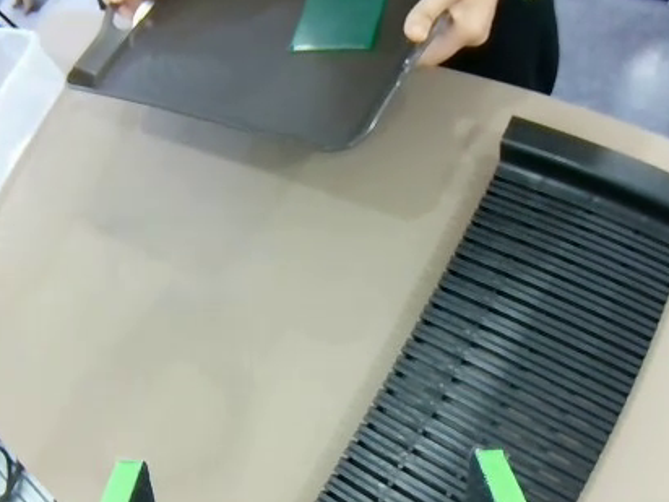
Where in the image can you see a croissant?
I don't see the croissant anywhere in the frame.
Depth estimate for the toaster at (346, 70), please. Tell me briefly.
I don't see the toaster anywhere in the frame.
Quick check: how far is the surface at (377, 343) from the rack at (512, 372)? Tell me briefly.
They're about 0.122m apart.
